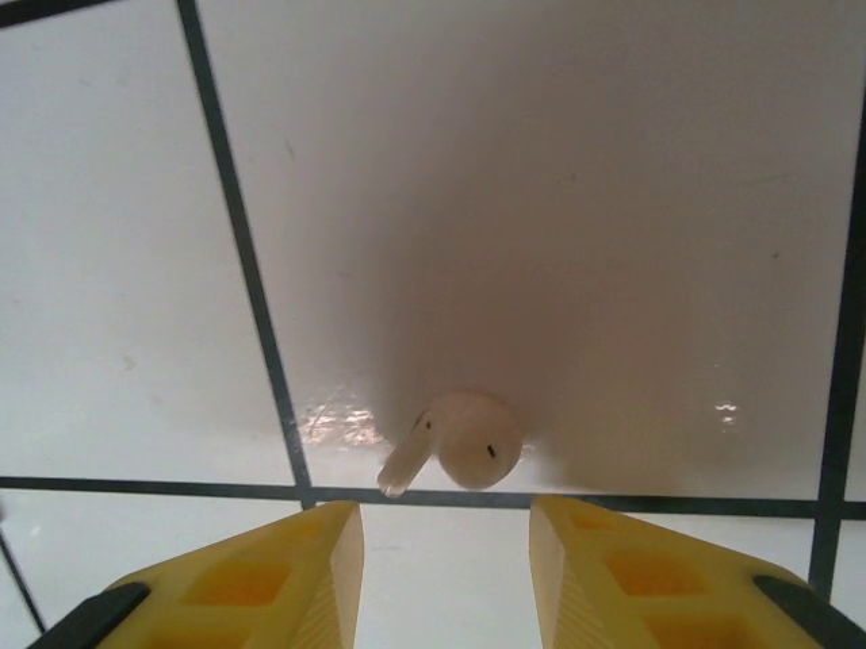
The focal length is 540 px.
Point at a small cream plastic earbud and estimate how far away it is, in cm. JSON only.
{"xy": [467, 426], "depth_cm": 9.6}
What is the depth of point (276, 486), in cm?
11.9
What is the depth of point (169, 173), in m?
0.10
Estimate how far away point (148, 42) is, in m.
0.09
